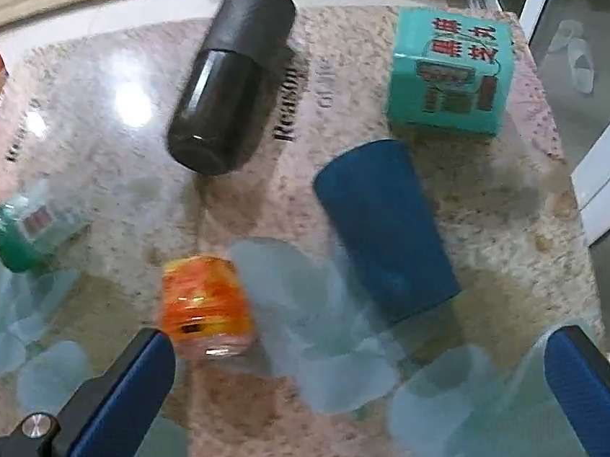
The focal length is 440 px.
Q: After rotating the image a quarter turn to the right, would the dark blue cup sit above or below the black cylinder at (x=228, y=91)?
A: Below
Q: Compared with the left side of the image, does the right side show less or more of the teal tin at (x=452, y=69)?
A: More
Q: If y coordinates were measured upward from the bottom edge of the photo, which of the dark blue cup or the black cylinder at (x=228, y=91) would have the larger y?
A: The black cylinder
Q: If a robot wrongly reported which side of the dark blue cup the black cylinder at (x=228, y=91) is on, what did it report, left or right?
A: Right
